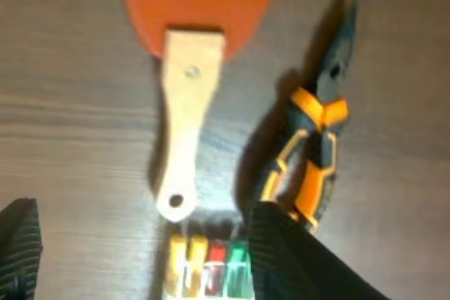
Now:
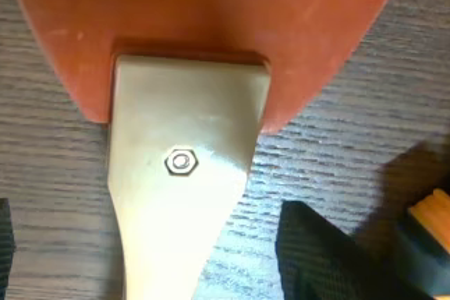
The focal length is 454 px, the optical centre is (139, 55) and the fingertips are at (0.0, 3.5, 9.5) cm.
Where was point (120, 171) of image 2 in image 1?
[168, 76]
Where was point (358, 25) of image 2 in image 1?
[256, 18]
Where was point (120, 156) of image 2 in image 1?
[168, 70]
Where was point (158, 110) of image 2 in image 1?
[182, 51]
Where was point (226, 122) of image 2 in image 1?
[209, 55]
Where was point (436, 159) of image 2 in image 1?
[298, 75]
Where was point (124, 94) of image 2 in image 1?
[169, 44]
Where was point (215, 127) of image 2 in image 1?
[205, 57]
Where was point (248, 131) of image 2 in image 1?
[218, 59]
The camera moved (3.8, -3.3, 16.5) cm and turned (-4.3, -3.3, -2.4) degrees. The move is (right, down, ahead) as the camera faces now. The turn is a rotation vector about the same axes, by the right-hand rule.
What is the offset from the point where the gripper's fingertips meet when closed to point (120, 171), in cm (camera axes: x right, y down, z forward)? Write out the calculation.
In image 1: (168, 76)
Lens distortion: small
Corrected for the turn = (168, 76) rotated by (4.3, 3.3, 2.4) degrees = (194, 44)
Disparity in y = 44 - 171 = -127 px
Pixels from centre = 44 - 55 = -11 px
Depth = (focal length × move down - pixels from centre × move ahead) / disparity = (454 × (-3.3) - (-11) × 16.5) / (-127) = (-1498.2 - (-181.5)) / (-127) = -1316.7 / (-127) = 10.4 cm
Right of the camera = (x - centre x) × depth / focal length = (120 - 139) × 10.4 / 454 = -0.4 cm
Down from the camera = (y - centre y) × depth / focal length = (171 - 55) × 10.4 / 454 = 2.7 cm
From the fingertips = (right, down, depth) - fingertips = (-0.4, 2.7, 10.4) - (0.0, 3.5, 9.5) = (-0.4, -0.8, 0.9) cm
Between the fingers? maybe
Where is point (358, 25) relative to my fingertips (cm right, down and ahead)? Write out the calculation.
In image 1: (256, 18)
Lens distortion: small
Corrected for the turn = (256, 18) rotated by (4.3, 3.3, 2.4) degrees = (288, -12)
Disparity in x = 288 - 358 = -70 px
Pixels from centre = 288 - 139 = 149 px
Depth = (focal length × move right - pixels from centre × move ahead) / disparity = (454 × 3.8 - 149 × 16.5) / (-70) = (1725.2 - 2458.5) / (-70) = -733.3 / (-70) = 10.5 cm
Right of the camera = (x - centre x) × depth / focal length = (358 - 139) × 10.5 / 454 = 5.1 cm
Down from the camera = (y - centre y) × depth / focal length = (25 - 55) × 10.5 / 454 = -0.7 cm
From the fingertips = (right, down, depth) - fingertips = (5.1, -0.7, 10.5) - (0.0, 3.5, 9.5) = (5.1, -4.2, 1.0) cm
Between the fingers? no
